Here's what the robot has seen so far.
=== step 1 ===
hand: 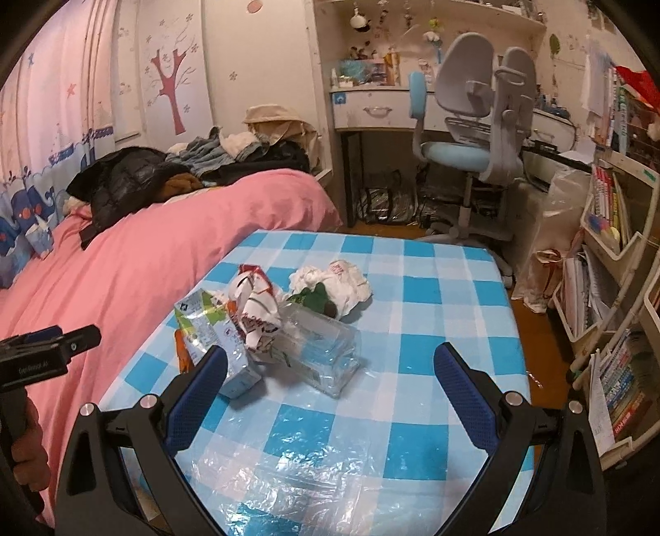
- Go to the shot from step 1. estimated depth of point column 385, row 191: 1375 mm.
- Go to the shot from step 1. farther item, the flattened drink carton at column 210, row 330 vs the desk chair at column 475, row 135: The desk chair.
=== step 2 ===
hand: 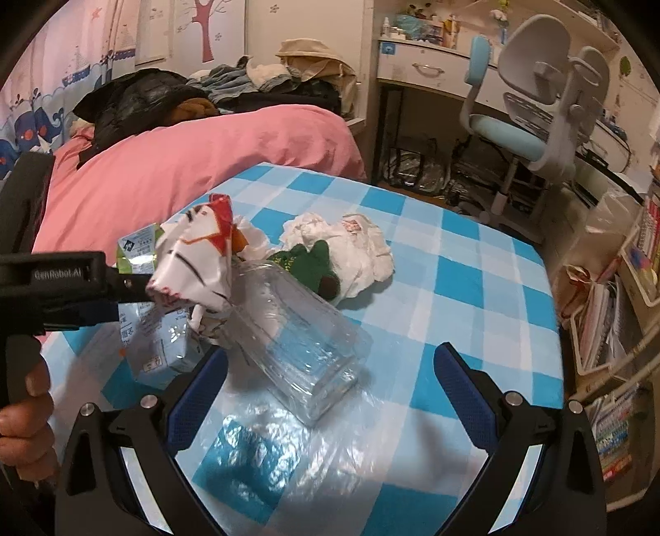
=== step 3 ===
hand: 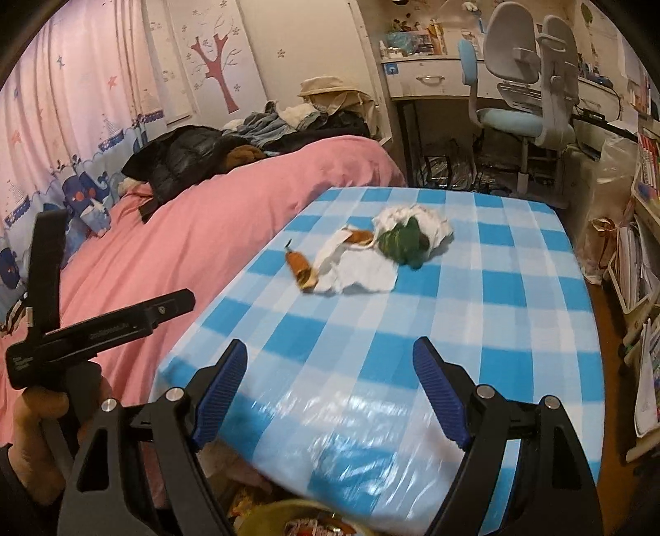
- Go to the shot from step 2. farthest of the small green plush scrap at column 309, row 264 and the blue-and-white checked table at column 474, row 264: The blue-and-white checked table.
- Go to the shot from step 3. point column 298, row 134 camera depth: 866 mm.
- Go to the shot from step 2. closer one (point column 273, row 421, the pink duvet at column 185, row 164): Point column 273, row 421.
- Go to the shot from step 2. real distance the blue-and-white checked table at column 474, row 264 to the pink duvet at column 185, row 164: 439 mm.
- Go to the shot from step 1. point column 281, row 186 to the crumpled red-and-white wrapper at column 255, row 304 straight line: 582 mm.
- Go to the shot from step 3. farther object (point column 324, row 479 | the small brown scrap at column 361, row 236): The small brown scrap at column 361, row 236.
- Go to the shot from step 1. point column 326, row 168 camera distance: 1096 mm.
